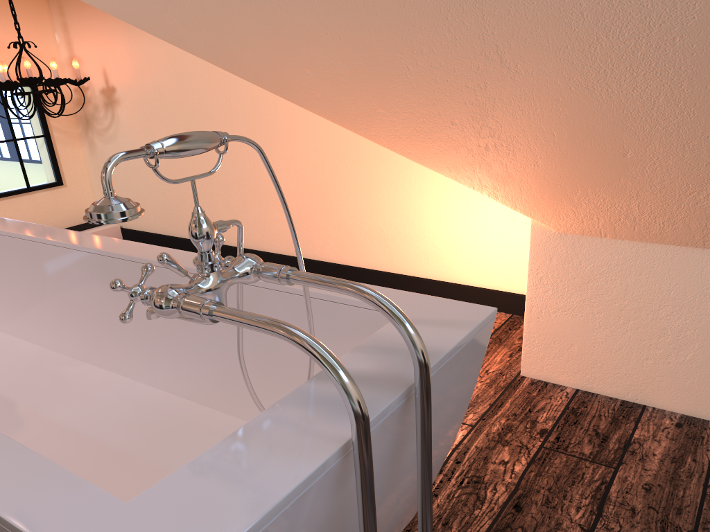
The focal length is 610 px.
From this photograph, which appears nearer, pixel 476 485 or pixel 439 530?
pixel 439 530

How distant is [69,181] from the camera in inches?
159

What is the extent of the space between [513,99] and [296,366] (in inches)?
33.3

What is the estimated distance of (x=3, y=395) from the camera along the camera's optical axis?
1674 mm

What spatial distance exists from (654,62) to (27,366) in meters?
1.83

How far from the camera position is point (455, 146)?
1.77 meters

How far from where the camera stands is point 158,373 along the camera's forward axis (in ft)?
5.45

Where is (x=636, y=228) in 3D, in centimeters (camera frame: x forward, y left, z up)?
(176, -81, 18)

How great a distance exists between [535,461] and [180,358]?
104 centimetres

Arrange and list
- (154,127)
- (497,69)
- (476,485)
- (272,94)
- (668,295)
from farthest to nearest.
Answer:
1. (154,127)
2. (272,94)
3. (668,295)
4. (476,485)
5. (497,69)

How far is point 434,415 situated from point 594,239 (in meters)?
1.08

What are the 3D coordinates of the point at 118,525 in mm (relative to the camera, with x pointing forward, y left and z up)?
(654, 252, -250)

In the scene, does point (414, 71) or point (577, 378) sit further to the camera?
point (577, 378)

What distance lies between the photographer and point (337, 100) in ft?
5.95

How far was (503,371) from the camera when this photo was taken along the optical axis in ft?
7.40

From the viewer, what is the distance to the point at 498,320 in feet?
8.78

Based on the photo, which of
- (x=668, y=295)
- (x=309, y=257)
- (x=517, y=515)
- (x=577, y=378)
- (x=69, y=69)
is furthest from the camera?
(x=69, y=69)

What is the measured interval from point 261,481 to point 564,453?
52.3 inches

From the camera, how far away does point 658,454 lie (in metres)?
1.77

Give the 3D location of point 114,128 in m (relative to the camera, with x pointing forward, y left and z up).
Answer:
(3.83, 1.50, 1.01)

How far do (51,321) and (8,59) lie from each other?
2.50 m

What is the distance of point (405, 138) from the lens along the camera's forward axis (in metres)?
1.83

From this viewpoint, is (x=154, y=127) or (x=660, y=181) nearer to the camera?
(x=660, y=181)
